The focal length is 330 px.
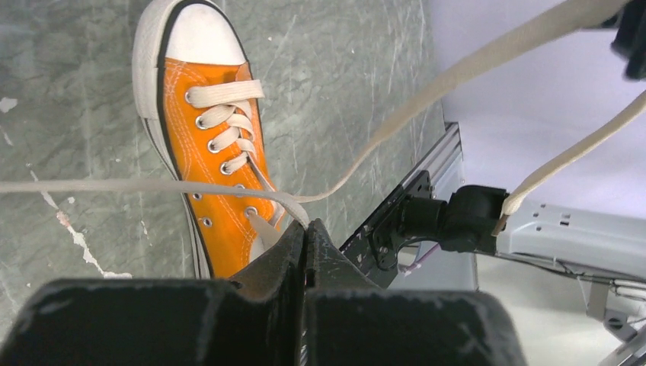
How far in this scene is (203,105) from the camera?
206 millimetres

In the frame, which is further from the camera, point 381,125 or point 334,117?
point 381,125

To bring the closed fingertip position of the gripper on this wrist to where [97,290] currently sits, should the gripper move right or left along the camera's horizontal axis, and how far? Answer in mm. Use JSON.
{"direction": "left", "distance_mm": 17}

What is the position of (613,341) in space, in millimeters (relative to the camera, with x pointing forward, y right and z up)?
(944, 845, -452)

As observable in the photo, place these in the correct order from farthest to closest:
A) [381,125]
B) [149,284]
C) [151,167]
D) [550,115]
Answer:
[550,115] → [381,125] → [151,167] → [149,284]

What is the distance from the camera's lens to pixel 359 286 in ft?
0.250

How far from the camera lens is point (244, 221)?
232 millimetres

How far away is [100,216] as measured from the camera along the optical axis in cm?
21.3

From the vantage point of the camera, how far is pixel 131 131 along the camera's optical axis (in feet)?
0.733

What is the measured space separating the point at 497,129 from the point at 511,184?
12.8 centimetres

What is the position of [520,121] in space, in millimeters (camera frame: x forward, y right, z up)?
(624, 380, 121)

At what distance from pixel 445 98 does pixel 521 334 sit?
3.040 ft

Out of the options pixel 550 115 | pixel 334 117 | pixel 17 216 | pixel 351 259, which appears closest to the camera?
pixel 17 216

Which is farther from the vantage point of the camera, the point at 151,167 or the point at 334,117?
the point at 334,117

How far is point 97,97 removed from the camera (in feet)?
0.680

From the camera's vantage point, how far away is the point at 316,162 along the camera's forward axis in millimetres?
370

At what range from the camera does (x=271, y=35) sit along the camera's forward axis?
12.16 inches

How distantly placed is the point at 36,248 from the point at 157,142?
0.300 feet

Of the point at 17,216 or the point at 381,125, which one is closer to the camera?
the point at 17,216

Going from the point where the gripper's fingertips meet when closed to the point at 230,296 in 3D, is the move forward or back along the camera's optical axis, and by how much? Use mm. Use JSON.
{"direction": "back", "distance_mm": 112}

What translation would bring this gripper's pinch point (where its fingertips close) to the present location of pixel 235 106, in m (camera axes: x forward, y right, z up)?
(0.075, -0.053, 0.071)

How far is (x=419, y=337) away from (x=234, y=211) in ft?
0.687

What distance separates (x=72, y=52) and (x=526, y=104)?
0.672m

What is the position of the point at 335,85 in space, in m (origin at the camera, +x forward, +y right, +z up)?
(0.385, 0.016, 0.116)

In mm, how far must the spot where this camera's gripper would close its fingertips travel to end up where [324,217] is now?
237

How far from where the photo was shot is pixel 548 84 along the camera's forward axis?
0.566 m

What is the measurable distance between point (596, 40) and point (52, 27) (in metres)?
0.671
